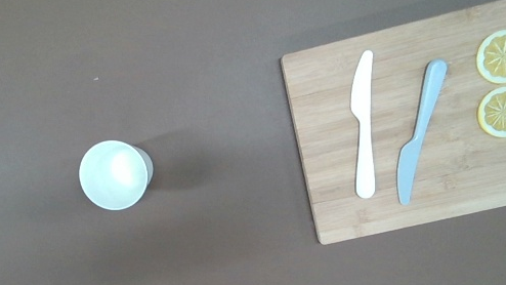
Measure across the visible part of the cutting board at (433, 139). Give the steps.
True size ≈ 23.5 cm
Edge pixels: (409, 24), (450, 216)
Size in pixels = √((450 - 409)² + (216 - 24)²) = 196 px
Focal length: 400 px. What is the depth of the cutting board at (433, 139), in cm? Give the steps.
Depth = focal length × true size / size in pixels = 400 × 23.5 / 196 = 48.0 cm
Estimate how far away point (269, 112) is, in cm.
48.8
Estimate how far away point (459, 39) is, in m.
0.451
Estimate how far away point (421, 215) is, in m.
0.484
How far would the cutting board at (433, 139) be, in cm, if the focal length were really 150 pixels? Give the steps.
Depth = focal length × true size / size in pixels = 150 × 23.5 / 196 = 18.0 cm
